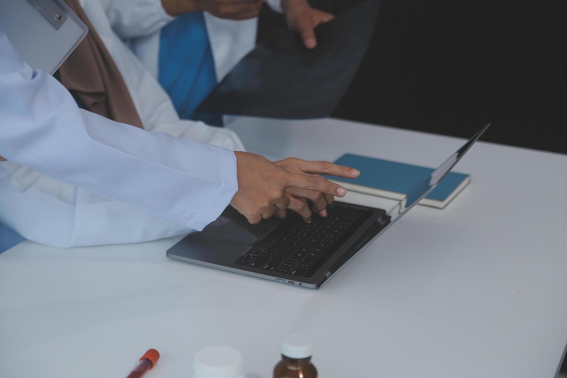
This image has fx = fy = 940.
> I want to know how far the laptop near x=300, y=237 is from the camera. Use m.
approx. 1.175 meters
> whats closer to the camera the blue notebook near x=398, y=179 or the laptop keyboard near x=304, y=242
the laptop keyboard
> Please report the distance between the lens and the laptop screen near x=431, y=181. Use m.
approx. 1.197 meters
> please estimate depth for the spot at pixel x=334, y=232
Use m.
approx. 1.188 meters
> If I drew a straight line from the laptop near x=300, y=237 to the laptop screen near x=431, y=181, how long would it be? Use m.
approx. 0.181 meters
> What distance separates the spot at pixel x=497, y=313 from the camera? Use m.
approx. 1.044 meters
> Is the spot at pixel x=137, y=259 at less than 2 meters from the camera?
yes
